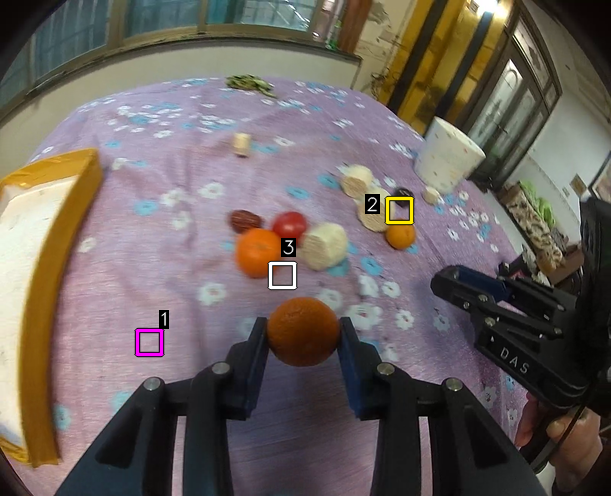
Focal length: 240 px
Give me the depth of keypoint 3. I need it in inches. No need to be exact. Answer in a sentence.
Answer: I'd say 7in.
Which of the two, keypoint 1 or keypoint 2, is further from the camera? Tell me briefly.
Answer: Keypoint 2.
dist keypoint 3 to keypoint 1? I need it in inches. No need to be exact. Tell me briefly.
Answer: Roughly 4in in a straight line.
